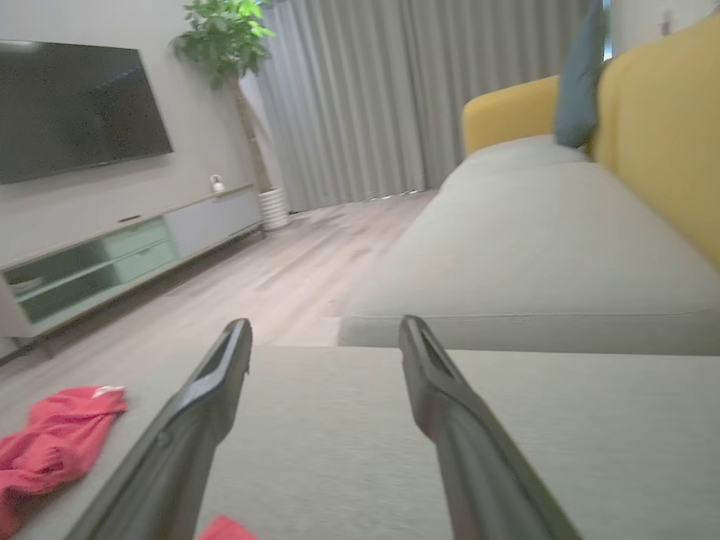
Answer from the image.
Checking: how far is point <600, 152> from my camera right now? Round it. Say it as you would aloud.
Five feet.
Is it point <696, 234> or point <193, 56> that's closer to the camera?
Point <696, 234>.
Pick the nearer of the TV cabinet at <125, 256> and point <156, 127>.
The TV cabinet at <125, 256>.
